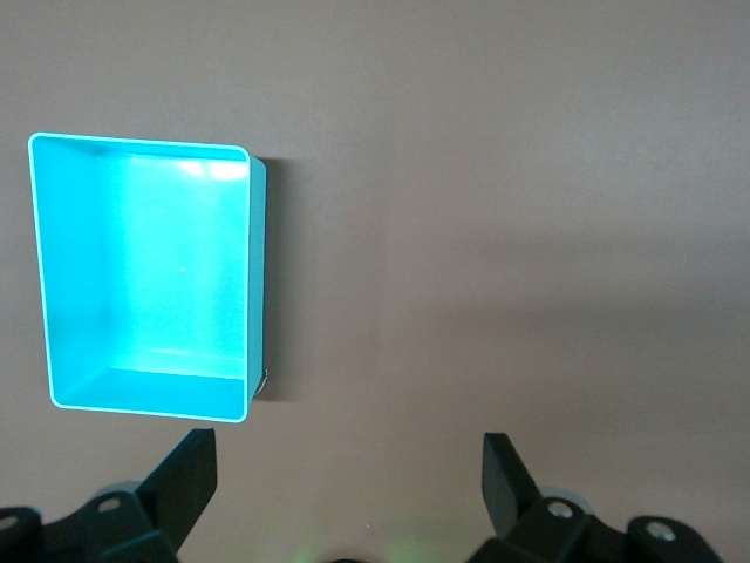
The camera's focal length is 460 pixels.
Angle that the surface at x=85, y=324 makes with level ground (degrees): 87
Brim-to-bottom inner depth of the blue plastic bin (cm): 10.2
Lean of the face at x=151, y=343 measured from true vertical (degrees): 90
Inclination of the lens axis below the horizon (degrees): 79
